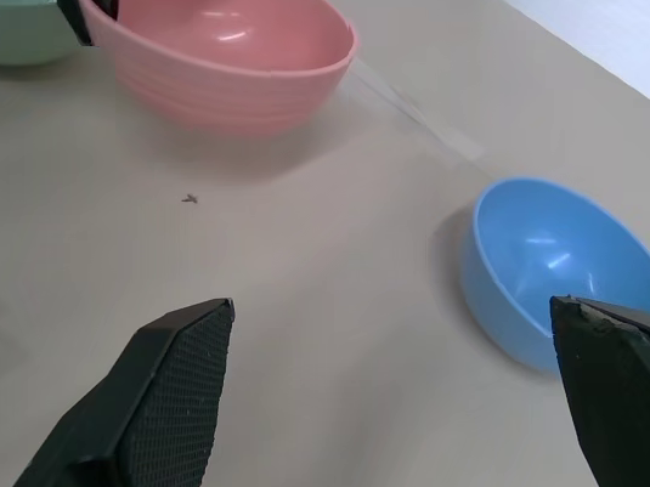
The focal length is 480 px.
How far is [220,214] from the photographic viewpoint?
0.919ft

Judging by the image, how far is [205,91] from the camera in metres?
0.24

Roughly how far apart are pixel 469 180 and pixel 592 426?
0.33 metres

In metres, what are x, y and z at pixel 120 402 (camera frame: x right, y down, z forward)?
(-0.026, 0.021, 0.062)

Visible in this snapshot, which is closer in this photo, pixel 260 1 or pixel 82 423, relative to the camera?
pixel 82 423

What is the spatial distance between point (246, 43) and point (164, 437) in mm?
344

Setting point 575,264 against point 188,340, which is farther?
point 575,264

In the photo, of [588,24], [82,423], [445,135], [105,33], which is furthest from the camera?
[588,24]

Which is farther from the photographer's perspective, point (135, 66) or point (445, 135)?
point (445, 135)

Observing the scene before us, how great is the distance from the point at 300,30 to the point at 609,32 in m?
0.69

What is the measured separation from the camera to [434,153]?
1.297 feet

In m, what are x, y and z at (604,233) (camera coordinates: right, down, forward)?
(0.191, -0.007, 0.319)

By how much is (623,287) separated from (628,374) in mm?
282

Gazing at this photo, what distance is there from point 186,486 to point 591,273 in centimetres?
32.3

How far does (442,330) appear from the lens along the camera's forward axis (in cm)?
27.7

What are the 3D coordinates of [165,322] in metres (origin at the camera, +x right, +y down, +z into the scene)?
(-0.027, 0.013, 0.081)

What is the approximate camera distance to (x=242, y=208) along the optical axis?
11.35 inches

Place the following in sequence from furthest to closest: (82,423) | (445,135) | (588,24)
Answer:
1. (588,24)
2. (445,135)
3. (82,423)

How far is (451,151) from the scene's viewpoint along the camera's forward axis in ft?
1.33

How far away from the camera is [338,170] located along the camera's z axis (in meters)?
0.34

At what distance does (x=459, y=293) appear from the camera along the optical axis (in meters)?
0.30

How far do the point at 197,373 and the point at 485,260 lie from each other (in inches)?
7.86

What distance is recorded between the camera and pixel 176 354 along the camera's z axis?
0.07 m
